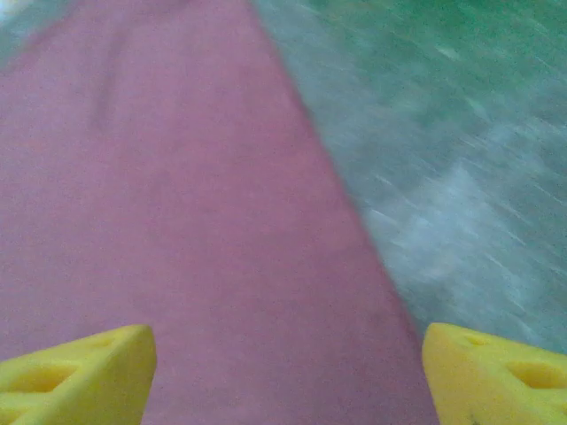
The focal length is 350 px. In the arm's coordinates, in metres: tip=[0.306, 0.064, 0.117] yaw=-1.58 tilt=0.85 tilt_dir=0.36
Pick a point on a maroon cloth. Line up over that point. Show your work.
Maroon cloth: pixel (175, 203)
Going straight down, the gripper lands at: (357, 334)
Offset right in the image ≈ -0.120 m
Offset up in the image ≈ 0.085 m
Image right, in the arm's axes = (cos(yaw), sin(yaw)) = (cos(-1.58), sin(-1.58)) = (-0.009, -1.000)
Image up, in the arm's axes = (-sin(yaw), cos(yaw)) = (1.000, -0.009)
Move = offset right * image right + offset up * image up = -0.120 * (-0.009, -1.000) + 0.085 * (1.000, -0.009) = (0.086, 0.119) m
Goal = tip + move = (0.306, 0.064) + (0.086, 0.119) = (0.392, 0.183) m
Length of the move = sqrt(0.086^2 + 0.119^2) = 0.147 m
Lined up before moving (within 0.02 m)? 0.147 >= 0.02, so no
